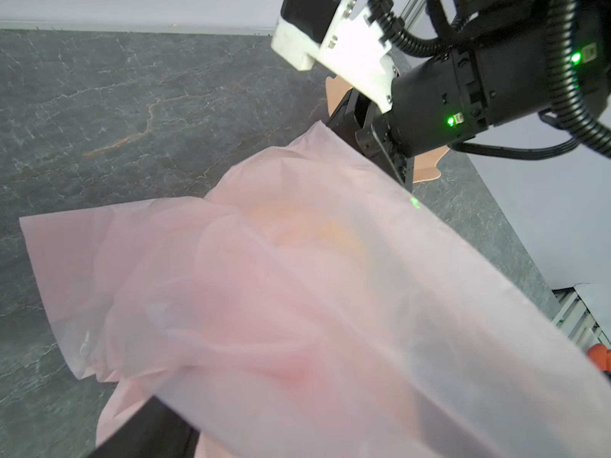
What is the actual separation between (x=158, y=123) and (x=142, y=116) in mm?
21

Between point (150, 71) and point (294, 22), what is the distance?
1.110 feet

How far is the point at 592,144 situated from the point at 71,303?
0.41 metres

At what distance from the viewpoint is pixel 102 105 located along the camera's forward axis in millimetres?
340

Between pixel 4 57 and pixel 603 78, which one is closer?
pixel 603 78

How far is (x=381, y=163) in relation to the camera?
17.2 centimetres

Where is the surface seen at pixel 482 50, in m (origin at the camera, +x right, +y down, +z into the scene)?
(0.098, -0.093, 0.141)

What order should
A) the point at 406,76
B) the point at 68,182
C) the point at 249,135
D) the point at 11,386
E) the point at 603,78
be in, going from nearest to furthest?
1. the point at 603,78
2. the point at 406,76
3. the point at 11,386
4. the point at 68,182
5. the point at 249,135

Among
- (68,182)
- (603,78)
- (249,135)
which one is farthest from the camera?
(249,135)

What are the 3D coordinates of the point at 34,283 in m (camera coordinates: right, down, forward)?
(-0.267, 0.050, 0.255)

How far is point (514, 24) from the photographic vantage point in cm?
13.3

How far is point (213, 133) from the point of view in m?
0.38

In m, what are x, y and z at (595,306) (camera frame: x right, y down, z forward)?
(0.623, 0.155, 0.551)

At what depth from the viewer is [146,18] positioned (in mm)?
416

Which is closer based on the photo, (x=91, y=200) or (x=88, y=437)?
(x=88, y=437)

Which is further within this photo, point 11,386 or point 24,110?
point 24,110

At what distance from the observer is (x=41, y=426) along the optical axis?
8.89 inches

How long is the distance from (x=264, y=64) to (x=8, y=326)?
47.7cm

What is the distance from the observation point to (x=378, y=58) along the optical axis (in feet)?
0.54

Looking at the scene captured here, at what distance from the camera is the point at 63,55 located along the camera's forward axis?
344 mm

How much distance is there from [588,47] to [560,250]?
0.61 metres

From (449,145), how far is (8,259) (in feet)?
1.34

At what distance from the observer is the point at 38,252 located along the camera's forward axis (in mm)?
265
